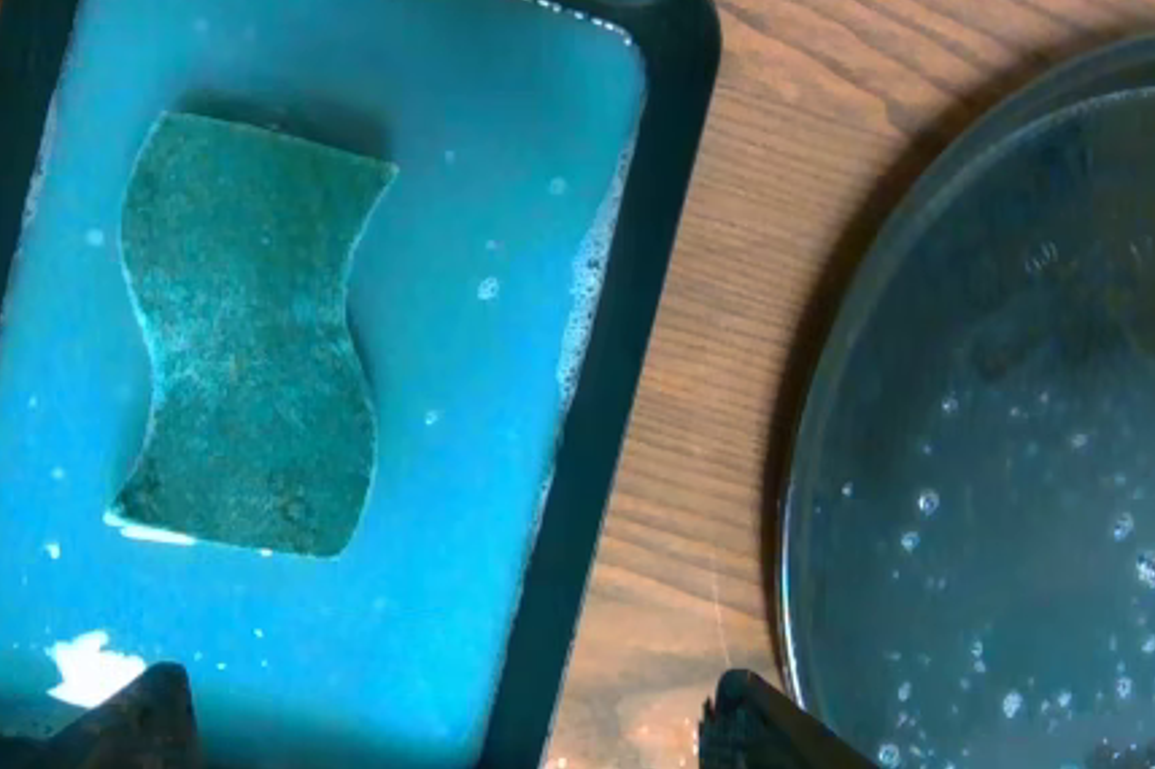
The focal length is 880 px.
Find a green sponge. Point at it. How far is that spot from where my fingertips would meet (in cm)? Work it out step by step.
Where the fingertips would meet: pixel (444, 714), depth ≈ 9.5 cm
Green sponge: pixel (252, 333), depth ≈ 24.4 cm
Forward = object depth − fingertip depth = 24.4 − 9.5 = 14.9 cm
Right of the fingertips ≈ -5.5 cm
Down from the fingertips ≈ -5.4 cm
Straight-line distance = √(forward² + right² + down²) = √(14.9² + (-5.5)² + (-5.4)²) = 16.8 cm
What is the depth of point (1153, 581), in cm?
33.2
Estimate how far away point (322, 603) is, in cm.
27.4
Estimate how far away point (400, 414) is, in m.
0.275
